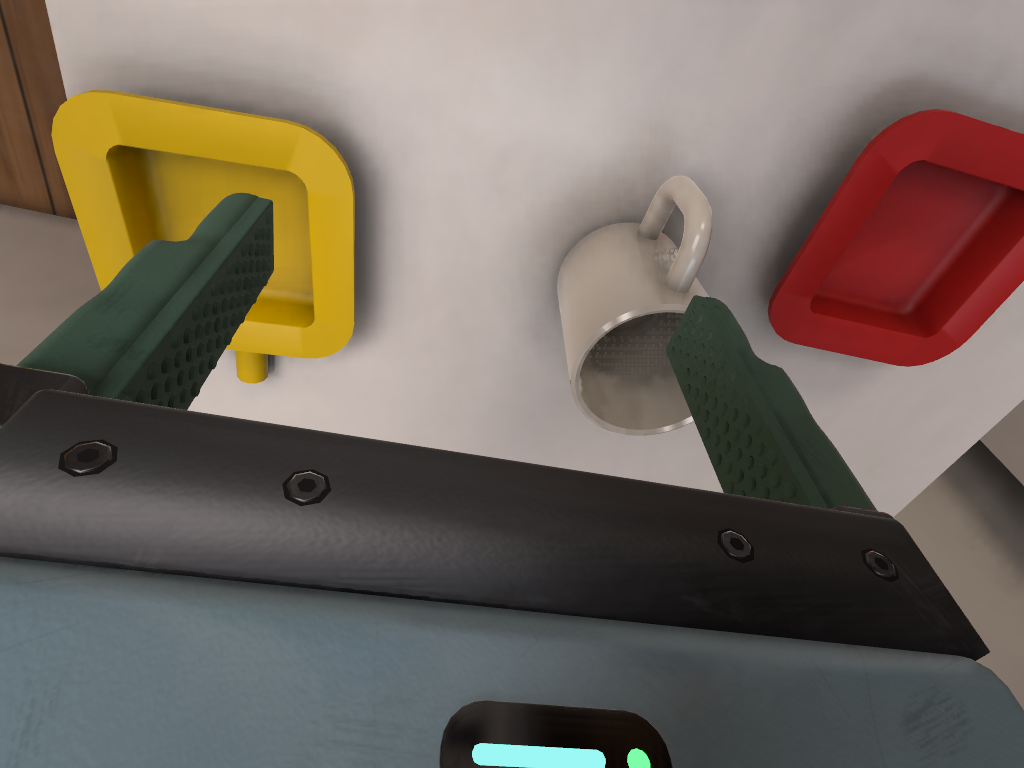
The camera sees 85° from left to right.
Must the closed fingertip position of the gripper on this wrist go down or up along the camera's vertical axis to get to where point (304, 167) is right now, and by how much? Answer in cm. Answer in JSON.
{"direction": "up", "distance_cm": 6.9}

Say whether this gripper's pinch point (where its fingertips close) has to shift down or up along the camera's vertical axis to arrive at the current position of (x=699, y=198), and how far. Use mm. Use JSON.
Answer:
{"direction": "up", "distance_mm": 49}

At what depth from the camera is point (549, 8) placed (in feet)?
0.781

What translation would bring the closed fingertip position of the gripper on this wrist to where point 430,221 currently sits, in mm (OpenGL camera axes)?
(-38, 59, -147)

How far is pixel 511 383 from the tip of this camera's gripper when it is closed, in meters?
0.221

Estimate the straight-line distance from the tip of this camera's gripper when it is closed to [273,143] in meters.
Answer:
0.154

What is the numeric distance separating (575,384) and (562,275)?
0.078 m

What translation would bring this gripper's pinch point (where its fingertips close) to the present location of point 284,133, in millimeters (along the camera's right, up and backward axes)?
(-92, 80, -88)

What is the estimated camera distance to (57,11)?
0.233 meters

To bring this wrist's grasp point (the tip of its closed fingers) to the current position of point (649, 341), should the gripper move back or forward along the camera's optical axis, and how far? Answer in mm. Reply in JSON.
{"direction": "forward", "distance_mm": 172}

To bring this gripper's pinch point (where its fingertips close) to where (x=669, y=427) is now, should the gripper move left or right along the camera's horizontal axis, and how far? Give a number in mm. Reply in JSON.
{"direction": "right", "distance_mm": 83}

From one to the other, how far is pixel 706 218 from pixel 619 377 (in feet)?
0.341

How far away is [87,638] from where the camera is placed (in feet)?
0.139

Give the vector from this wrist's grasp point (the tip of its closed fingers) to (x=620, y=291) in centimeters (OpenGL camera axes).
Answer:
(5.4, 1.3, -9.5)

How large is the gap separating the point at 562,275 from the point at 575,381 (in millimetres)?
78

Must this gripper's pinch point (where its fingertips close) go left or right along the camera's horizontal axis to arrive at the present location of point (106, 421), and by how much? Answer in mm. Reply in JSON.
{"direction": "left", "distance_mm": 37}

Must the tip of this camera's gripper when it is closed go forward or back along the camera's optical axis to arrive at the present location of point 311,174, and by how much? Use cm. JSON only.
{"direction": "forward", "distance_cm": 10.0}

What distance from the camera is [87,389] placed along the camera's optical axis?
0.247 ft

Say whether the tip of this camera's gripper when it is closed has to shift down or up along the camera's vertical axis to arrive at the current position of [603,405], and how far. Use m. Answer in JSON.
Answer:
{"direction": "down", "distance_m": 0.038}

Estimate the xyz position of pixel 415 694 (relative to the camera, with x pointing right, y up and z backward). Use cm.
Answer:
(-0.8, -2.5, -4.5)
